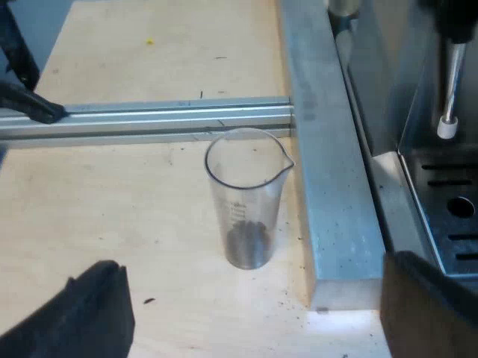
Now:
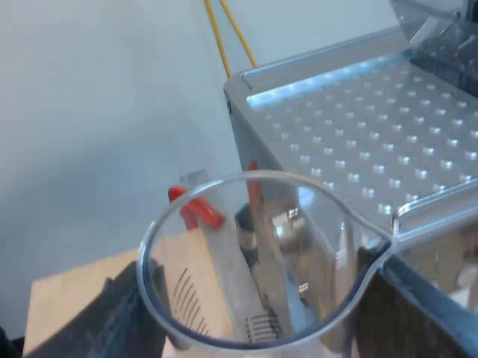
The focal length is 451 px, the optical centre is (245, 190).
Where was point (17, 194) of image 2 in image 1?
out of view
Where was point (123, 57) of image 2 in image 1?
out of view
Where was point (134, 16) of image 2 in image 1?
out of view
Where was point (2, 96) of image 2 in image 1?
out of view
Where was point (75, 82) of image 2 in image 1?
out of view
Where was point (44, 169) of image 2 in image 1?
out of view
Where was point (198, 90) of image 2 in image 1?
out of view
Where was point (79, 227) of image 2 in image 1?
[138, 0]
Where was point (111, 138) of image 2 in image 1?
out of view
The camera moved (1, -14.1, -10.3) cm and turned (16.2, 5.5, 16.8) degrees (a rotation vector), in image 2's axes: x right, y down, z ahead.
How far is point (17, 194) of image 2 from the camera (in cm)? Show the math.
In image 1: out of view, so can't triangulate
Estimated depth ≈ 117.8 cm
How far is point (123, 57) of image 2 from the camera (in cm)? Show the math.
In image 1: out of view, so can't triangulate
Estimated depth ≈ 107.0 cm
